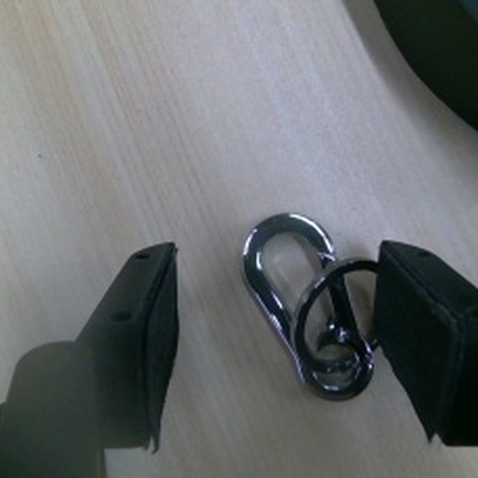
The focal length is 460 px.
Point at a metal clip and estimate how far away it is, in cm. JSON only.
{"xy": [337, 376], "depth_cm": 11.5}
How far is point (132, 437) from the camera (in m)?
0.071
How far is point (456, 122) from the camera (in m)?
0.117
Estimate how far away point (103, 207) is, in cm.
12.1
